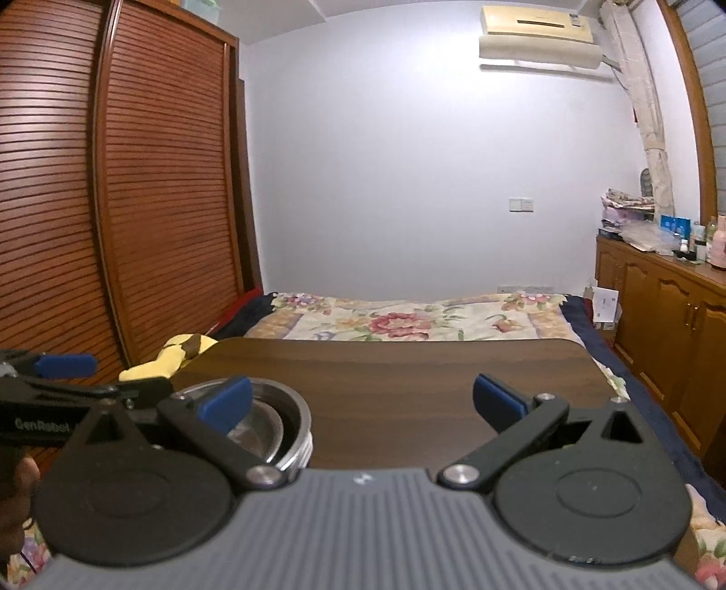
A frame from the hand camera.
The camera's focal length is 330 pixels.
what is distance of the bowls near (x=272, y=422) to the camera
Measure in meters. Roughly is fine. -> 0.27 meters
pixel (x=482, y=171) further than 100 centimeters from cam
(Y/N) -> Y
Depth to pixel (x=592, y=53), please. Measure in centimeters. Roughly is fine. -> 139 centimeters
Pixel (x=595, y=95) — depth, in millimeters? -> 1631 millimeters
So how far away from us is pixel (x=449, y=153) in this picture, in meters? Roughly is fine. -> 2.06 meters
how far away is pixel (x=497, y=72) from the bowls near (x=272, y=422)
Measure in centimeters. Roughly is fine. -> 245 centimeters
